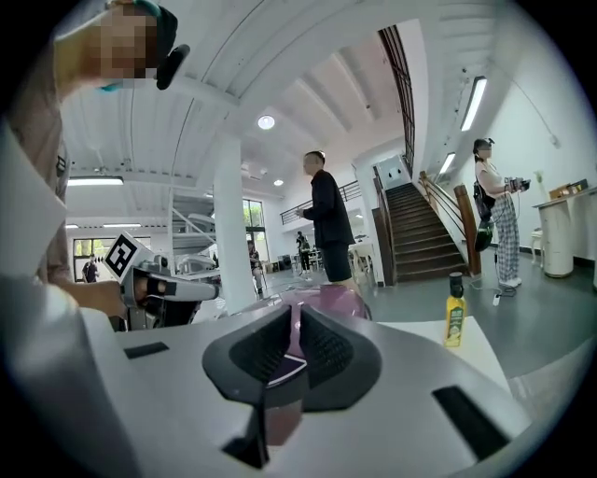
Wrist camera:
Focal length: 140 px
the camera and the surface at (249, 212) less than 13 m apart?
=> Yes.
I wonder if the surface at (256, 200) is further away from the camera than the surface at (327, 152).
=> Yes.
How far away from the viewer does the surface at (261, 207) sit?
=> Around 8.3 m.
What's the camera depth reading for the surface at (328, 204)?
=> Around 1.1 m.
What is the distance between the camera and the surface at (396, 172)?
=> Around 5.9 m.
